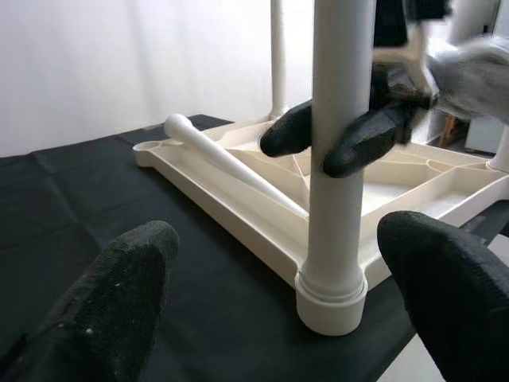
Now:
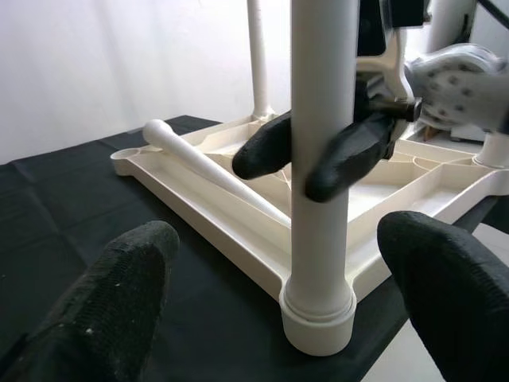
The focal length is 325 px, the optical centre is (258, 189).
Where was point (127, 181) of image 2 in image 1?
[147, 172]
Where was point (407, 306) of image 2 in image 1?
on the gripper
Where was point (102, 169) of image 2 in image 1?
[121, 161]
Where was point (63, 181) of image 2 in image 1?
[85, 171]
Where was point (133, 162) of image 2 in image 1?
[155, 154]
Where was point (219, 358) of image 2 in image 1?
[238, 339]
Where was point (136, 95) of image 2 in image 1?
[157, 92]
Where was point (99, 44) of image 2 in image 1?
[124, 42]
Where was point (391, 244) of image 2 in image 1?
on the gripper
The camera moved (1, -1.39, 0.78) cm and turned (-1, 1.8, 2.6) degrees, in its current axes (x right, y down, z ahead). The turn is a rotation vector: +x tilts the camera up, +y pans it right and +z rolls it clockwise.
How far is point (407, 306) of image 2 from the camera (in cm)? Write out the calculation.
Same point in image 1: it moves with the camera, so can't triangulate
Depth: about 8.5 cm
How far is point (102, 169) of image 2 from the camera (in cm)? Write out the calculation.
Same point in image 1: (121, 161)
Lens distortion: small
Corrected for the turn = (121, 161) rotated by (1, -1.8, -2.6) degrees = (107, 161)
Parallax in y = 161 - 169 = -8 px, too small to triangulate
Depth: about 56.8 cm
